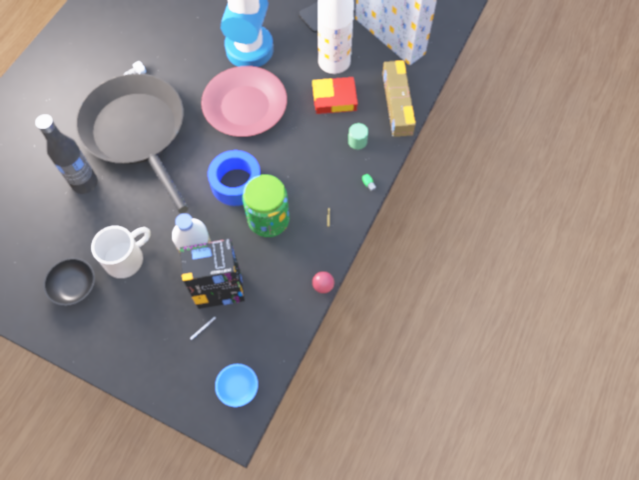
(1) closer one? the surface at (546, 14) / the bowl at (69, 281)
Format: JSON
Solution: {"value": "bowl at (69, 281)"}
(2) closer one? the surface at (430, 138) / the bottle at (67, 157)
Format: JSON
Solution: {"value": "bottle at (67, 157)"}
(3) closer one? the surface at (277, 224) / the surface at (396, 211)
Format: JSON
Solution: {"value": "surface at (277, 224)"}
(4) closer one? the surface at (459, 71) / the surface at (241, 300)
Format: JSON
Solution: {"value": "surface at (241, 300)"}
